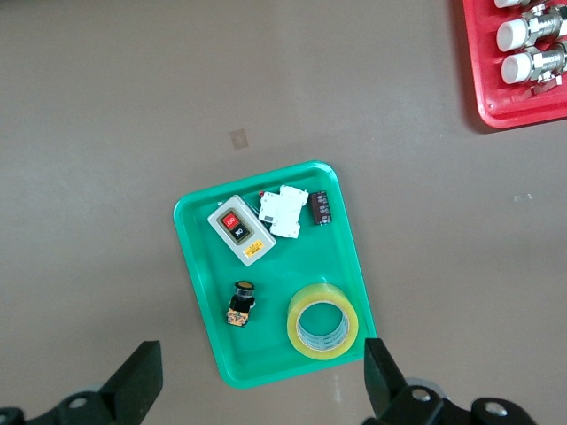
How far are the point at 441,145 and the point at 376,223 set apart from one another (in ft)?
0.54

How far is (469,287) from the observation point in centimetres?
57.6

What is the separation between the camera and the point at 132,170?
0.56 meters

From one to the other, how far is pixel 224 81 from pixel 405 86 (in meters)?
0.29

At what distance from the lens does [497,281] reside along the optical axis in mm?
576

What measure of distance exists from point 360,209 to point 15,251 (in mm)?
576

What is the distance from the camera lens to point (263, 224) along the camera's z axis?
1.766 ft

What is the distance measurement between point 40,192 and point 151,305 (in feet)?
0.85

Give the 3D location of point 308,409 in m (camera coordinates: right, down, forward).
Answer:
(0.039, 0.338, 0.596)

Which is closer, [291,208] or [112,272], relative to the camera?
[291,208]

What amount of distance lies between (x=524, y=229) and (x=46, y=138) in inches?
31.46

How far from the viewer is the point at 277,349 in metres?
0.58

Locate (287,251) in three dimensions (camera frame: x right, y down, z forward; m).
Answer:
(0.002, 0.059, 0.566)

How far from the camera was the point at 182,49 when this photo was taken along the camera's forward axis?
537mm

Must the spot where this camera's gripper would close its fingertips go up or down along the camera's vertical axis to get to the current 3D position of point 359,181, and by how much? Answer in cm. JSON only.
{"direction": "up", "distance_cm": 12.0}

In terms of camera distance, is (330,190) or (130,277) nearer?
(330,190)

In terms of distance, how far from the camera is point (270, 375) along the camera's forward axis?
0.56 meters

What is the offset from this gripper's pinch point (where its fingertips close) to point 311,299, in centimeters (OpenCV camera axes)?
(4.9, 6.6, 36.2)

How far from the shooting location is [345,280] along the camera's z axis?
1.873ft

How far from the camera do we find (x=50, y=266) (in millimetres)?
568

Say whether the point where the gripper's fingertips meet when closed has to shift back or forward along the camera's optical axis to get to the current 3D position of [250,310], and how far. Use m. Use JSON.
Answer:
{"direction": "forward", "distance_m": 0.391}

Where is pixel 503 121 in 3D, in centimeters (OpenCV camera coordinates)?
(33.8, -14.7, 52.9)

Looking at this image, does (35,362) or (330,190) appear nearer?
(330,190)

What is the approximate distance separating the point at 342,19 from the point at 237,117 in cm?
22.5

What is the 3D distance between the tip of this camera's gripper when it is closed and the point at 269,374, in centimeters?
44.5
